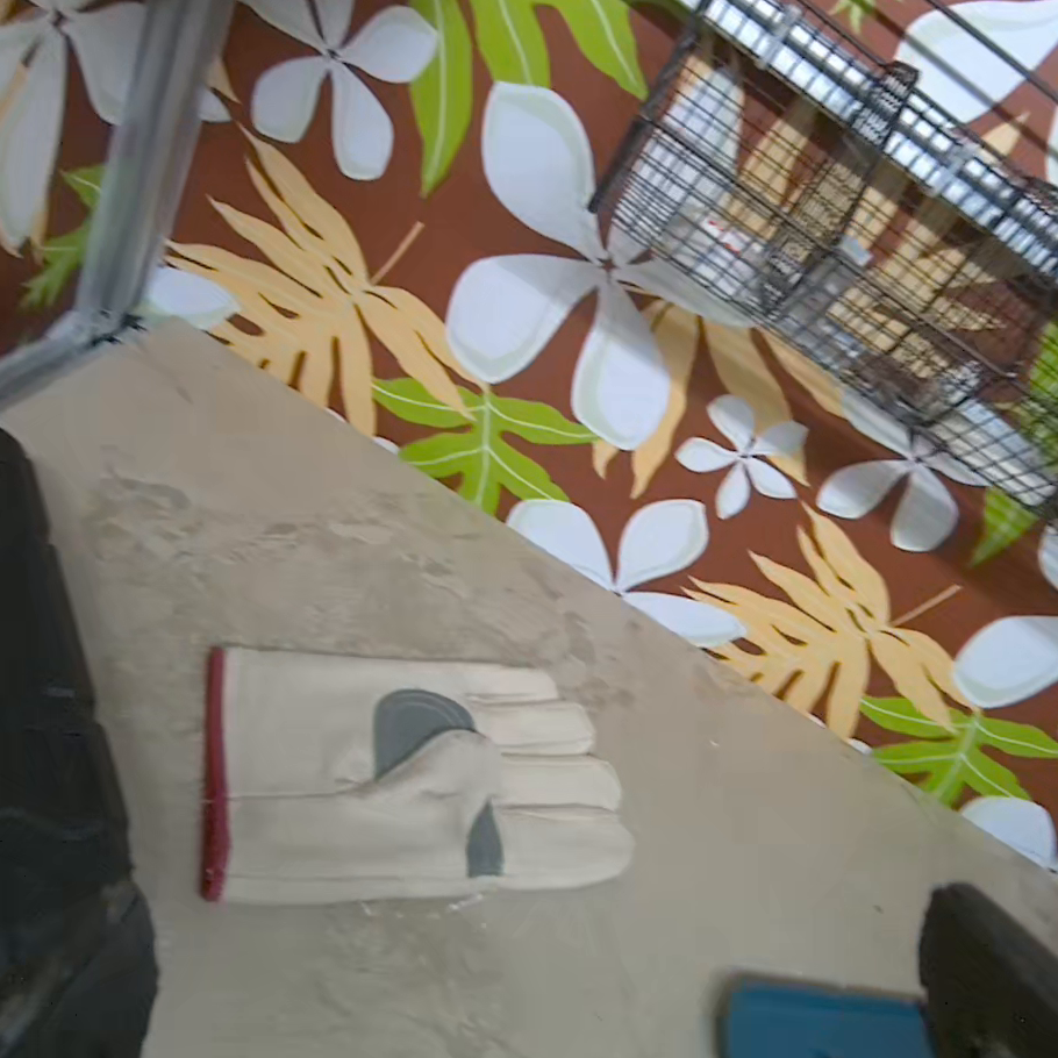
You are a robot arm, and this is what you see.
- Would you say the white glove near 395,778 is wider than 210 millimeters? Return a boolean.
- False
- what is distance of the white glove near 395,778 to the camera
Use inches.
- ~16.5 inches.
